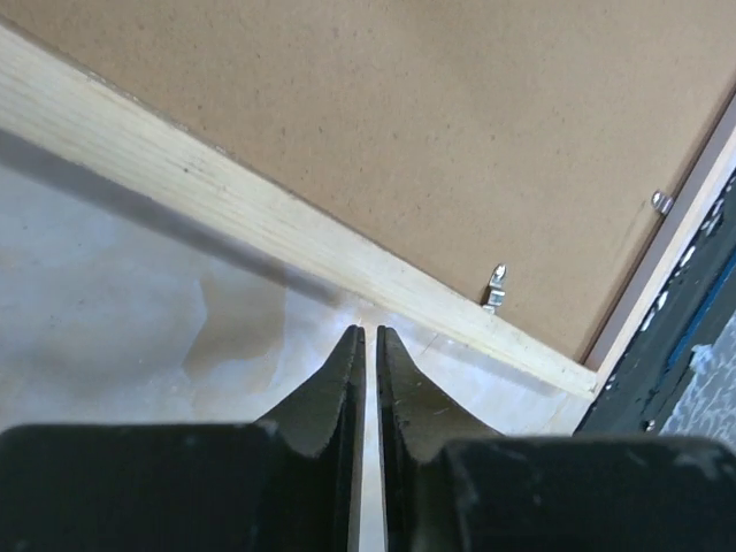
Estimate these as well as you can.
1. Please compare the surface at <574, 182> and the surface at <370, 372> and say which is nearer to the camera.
surface at <370, 372>
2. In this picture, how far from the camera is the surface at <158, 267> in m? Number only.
0.127
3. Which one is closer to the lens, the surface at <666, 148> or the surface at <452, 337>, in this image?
surface at <452, 337>
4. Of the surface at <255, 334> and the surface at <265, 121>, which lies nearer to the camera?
surface at <265, 121>
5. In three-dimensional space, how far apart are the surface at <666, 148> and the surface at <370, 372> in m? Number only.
0.216
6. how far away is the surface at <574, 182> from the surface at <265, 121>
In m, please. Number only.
0.140
